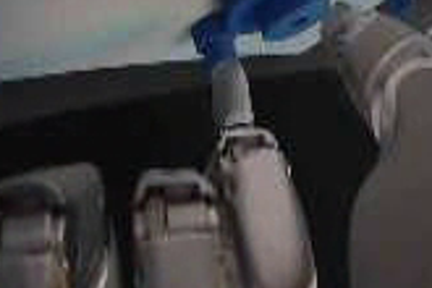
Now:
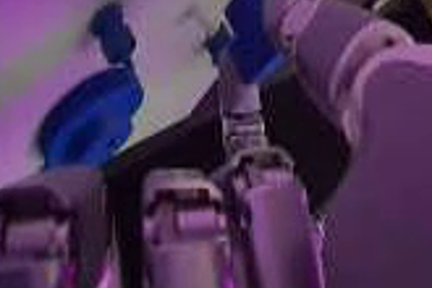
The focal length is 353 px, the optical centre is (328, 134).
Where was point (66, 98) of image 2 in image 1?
out of view
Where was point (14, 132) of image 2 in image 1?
out of view
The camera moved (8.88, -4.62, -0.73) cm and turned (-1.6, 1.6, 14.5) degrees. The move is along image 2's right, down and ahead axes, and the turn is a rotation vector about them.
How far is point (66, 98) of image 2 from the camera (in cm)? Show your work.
In image 1: out of view, so can't triangulate
Depth ≈ 13.9 cm
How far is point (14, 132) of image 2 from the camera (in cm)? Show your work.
In image 1: out of view, so can't triangulate
Depth ≈ 12.0 cm
